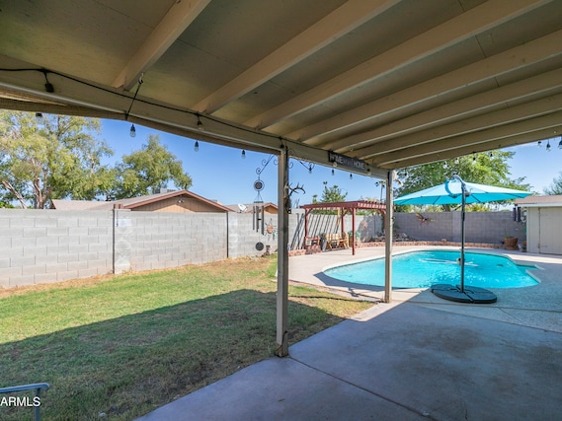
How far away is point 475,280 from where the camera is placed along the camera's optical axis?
8.17 meters

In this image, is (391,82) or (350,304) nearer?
(391,82)

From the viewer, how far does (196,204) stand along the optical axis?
59.9 ft

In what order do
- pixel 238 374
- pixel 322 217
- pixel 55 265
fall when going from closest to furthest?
pixel 238 374 → pixel 55 265 → pixel 322 217

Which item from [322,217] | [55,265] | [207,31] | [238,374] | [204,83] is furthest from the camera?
[322,217]

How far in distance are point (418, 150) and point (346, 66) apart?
244cm

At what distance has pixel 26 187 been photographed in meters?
18.8

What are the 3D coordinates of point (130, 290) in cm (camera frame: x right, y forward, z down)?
(-317, 609, 169)

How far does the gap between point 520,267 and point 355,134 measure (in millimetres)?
8939

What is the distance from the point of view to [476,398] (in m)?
2.27

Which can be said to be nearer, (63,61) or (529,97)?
(63,61)

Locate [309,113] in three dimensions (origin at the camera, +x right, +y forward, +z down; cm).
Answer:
(29, 282, -96)

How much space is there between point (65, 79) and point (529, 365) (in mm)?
4553

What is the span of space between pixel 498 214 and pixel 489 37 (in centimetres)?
1530

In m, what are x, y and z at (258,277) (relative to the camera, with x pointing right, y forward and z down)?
(-0.59, 7.53, 1.77)

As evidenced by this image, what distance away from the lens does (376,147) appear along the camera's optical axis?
13.0 ft

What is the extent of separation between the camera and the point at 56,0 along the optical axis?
1.39m

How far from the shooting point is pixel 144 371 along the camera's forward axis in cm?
281

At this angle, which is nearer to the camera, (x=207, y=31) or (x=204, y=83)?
(x=207, y=31)

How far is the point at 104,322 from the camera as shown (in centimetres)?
418

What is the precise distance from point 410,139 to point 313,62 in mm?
2079

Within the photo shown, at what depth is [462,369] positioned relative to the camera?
2.71m

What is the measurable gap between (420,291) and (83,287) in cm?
717
